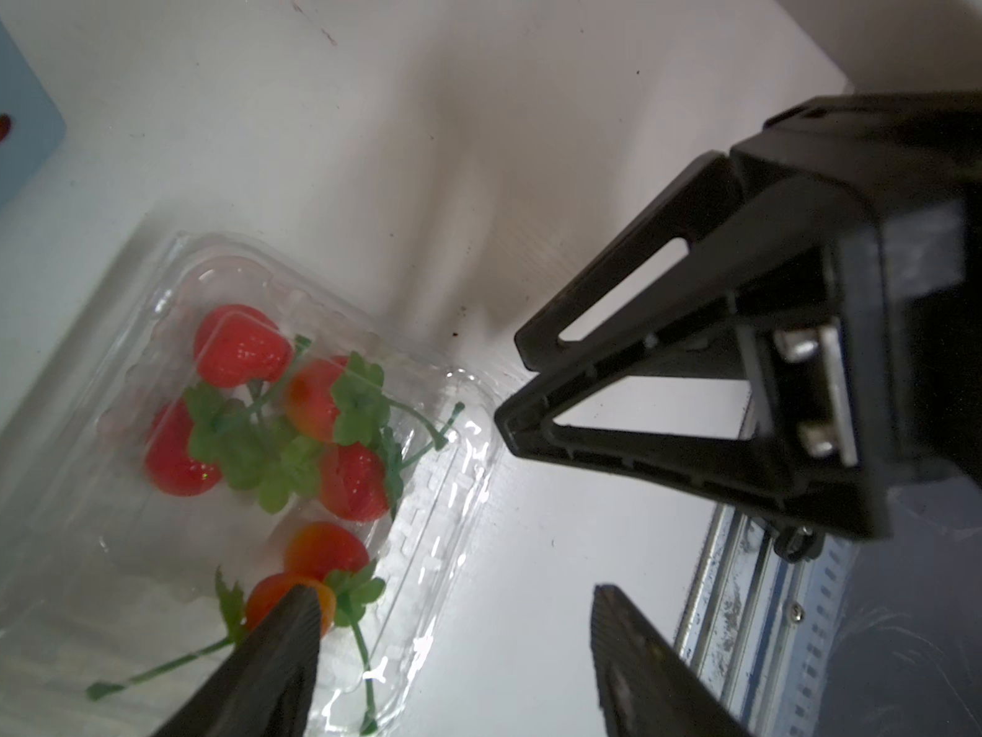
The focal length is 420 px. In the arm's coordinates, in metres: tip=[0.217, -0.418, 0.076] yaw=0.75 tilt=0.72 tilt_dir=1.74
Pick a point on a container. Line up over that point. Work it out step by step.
Container: pixel (75, 598)
Going straight down, the gripper lands at: (385, 539)
Error right in the image ≈ -0.085 m
Error up in the image ≈ -0.005 m
Image right, in the arm's axes = (cos(yaw), sin(yaw)) = (cos(0.75), sin(0.75)) = (0.732, 0.682)
Image up, in the arm's axes = (-sin(yaw), cos(yaw)) = (-0.682, 0.732)
Move = error right × image right + error up × image up = -0.085 × (0.732, 0.682) + (-0.005) × (-0.682, 0.732) = (-0.059, -0.062) m
New position = tip + move = (0.217, -0.418) + (-0.059, -0.062) = (0.158, -0.480) m
Distance to move = √((-0.059)² + (-0.062)²) = 0.086 m
Lined up before moving (within 0.02 m)? 0.086 ≥ 0.02, so no
